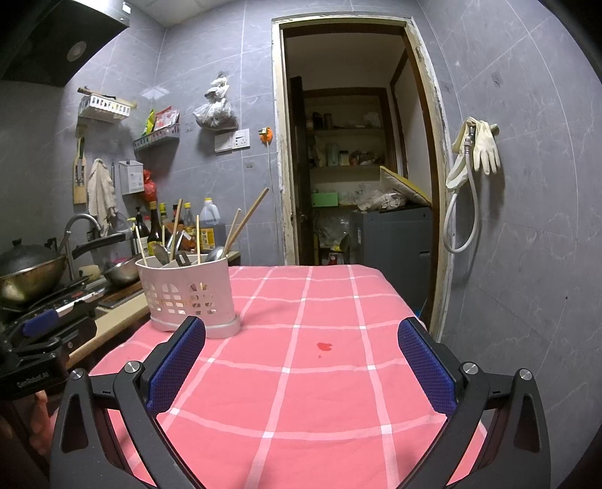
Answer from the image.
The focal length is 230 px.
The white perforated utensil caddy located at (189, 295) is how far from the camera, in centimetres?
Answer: 33.0
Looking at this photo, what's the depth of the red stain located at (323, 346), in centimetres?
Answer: 31.1
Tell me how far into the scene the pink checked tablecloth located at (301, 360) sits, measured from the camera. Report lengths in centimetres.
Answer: 28.2
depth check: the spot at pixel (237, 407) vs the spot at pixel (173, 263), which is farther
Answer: spot at pixel (173, 263)
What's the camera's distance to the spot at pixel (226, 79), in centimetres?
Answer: 86.7
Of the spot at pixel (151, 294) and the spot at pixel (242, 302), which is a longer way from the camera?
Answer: spot at pixel (242, 302)
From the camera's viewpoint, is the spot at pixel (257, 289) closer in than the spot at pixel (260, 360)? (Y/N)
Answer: N
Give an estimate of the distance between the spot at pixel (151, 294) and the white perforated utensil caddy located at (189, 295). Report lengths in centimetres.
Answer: 8.8
